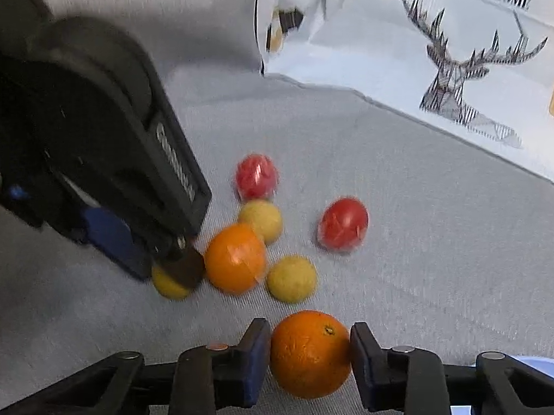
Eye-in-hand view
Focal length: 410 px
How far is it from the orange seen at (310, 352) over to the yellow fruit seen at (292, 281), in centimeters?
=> ~8.7cm
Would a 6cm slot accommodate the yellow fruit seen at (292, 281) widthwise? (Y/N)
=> Y
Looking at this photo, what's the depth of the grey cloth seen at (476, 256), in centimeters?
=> ~27.2cm
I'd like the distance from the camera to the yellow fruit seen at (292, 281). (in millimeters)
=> ~217mm
